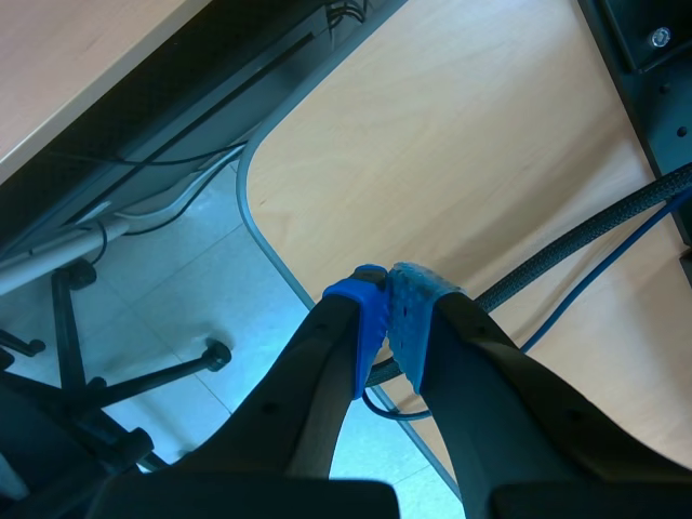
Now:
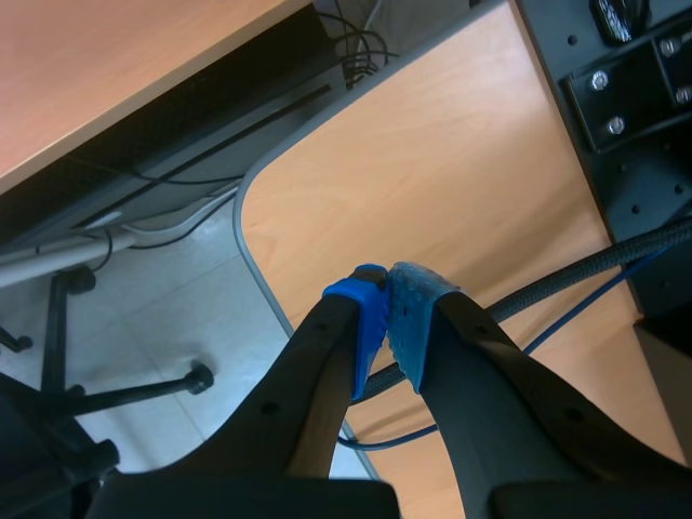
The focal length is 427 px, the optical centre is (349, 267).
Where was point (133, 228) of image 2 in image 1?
[125, 215]
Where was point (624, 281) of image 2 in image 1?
[669, 214]
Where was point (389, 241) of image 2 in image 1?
[411, 202]
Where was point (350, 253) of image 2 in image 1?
[370, 220]
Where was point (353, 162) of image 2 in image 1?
[362, 119]
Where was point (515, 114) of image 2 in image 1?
[539, 39]
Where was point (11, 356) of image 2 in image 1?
[25, 359]
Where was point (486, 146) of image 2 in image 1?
[509, 81]
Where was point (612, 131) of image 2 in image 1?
[655, 45]
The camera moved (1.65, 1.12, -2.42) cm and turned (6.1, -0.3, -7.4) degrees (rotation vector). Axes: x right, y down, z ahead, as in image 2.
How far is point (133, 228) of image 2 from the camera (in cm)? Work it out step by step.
Match in image 1: (125, 215)
Lens distortion: small
With the camera's turn undone = (125, 215) rotated by (-6.1, 0.3, 7.4) degrees = (136, 233)
Parallax in y = 233 - 228 = 5 px, too small to triangulate
Depth ≈ 103.4 cm
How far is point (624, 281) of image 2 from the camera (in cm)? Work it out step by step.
Match in image 1: (669, 214)
Lens distortion: small
With the camera's turn undone = (669, 214) rotated by (-6.1, 0.3, 7.4) degrees = (673, 301)
Parallax in x = 673 - 624 = 49 px
Pixels from centre = 673 - 349 = 324 px
Depth = (focal length × move right - pixels from centre × move ahead) / parallax = (427 × 1.65 - 324 × (-2.42)) / 49 = (704.55 - (-784.08)) / 49 = 1488.63 / 49 = 30.4 cm
